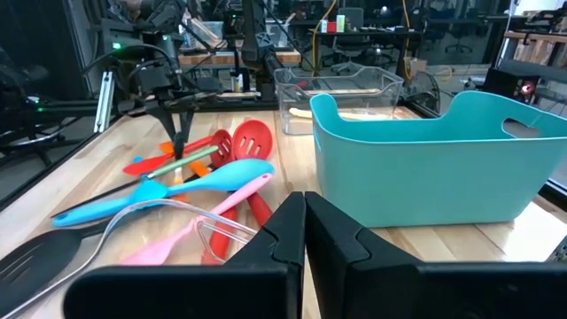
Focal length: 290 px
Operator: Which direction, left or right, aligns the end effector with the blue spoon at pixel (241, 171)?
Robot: left
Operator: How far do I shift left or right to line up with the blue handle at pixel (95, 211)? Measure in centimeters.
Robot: left: 23.3cm
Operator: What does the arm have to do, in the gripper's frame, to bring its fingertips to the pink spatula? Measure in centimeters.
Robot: left: 14.1cm / down: 13.9cm / forward: 14.2cm
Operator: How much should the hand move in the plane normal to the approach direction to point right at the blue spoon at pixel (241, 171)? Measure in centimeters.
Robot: left: 6.5cm / down: 9.7cm
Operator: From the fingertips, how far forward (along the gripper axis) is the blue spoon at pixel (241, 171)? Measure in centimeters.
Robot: 26.4cm
